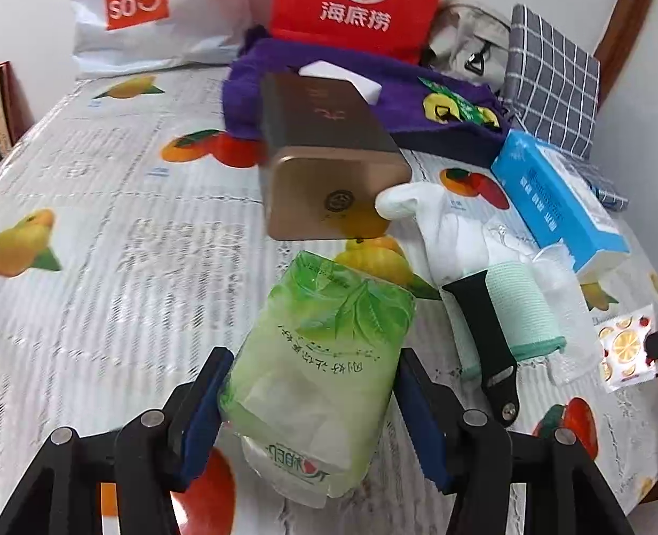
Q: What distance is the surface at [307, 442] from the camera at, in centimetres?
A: approximately 8.5 centimetres
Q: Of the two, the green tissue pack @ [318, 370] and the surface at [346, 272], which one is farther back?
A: the surface at [346, 272]
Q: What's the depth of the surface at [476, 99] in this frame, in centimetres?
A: approximately 39.3 centimetres
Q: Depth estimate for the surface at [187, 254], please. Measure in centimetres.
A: approximately 18.0 centimetres
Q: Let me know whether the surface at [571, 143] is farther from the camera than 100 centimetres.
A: no
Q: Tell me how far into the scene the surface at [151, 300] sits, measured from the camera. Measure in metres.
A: approximately 0.156 metres
